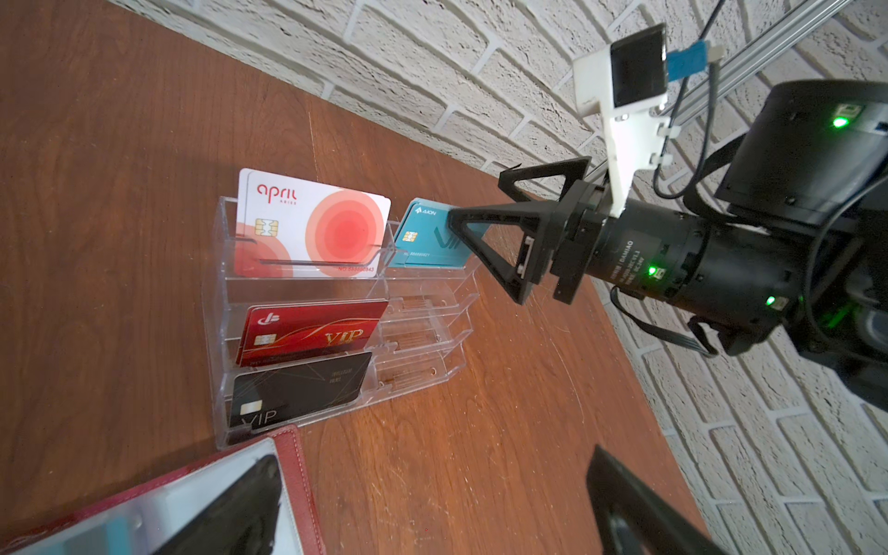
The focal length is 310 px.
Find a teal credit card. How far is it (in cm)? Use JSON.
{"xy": [427, 243], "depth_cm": 23.6}
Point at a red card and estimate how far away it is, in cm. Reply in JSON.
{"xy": [288, 332], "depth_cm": 18.6}
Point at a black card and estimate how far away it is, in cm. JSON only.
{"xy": [275, 396], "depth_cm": 18.7}
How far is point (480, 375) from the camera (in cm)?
35.3
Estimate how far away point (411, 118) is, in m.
0.470
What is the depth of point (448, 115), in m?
0.486
